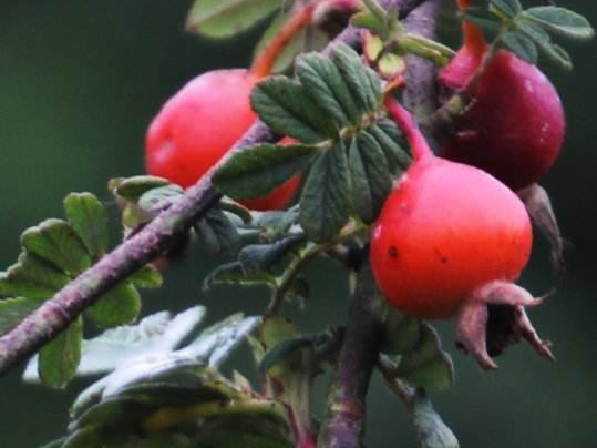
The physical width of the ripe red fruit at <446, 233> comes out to 1.3 centimetres.
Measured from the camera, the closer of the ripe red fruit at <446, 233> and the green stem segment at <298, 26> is the ripe red fruit.
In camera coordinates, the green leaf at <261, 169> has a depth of 23.3 centimetres.
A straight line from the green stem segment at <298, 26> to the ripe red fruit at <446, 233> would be 4.5 centimetres long.
